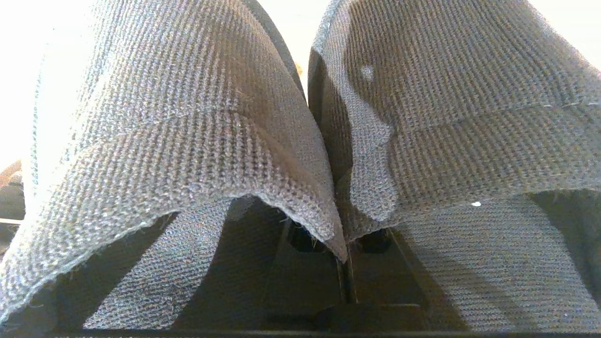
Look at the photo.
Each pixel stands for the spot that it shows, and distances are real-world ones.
Estimate the distance that separates the spot at (x=11, y=72) and the spot at (x=12, y=83). No need to be exact. Tell me briefly.
Answer: Around 15 mm.
How far away does the spot at (x=12, y=83) sit from the point where this was shot? No need to be exact. Tell me briefly.
Answer: Estimated at 404 mm.
How much distance separates the camera from the spot at (x=11, y=72)? No need to be exact. Tell me briefly.
Answer: About 399 mm.
